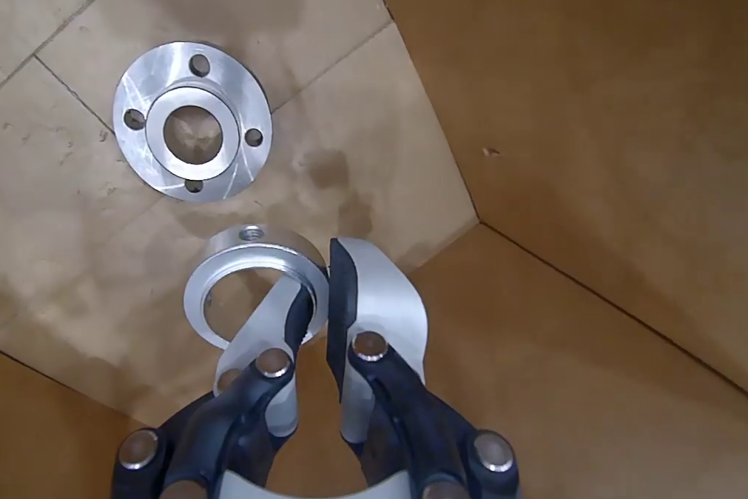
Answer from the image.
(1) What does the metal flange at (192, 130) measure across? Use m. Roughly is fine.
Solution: 0.05 metres.
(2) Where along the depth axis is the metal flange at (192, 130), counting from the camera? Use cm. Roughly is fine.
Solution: 13 centimetres.
